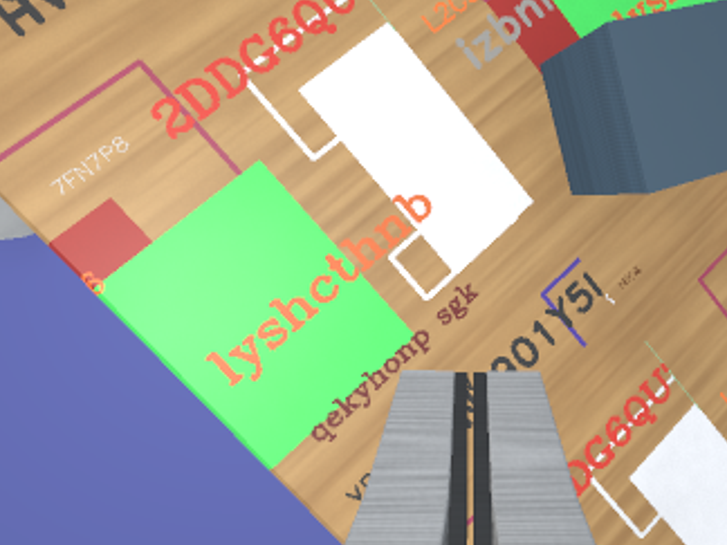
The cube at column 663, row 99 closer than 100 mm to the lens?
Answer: No
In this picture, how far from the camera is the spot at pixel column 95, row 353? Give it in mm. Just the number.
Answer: 906
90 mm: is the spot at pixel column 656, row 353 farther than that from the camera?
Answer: Yes
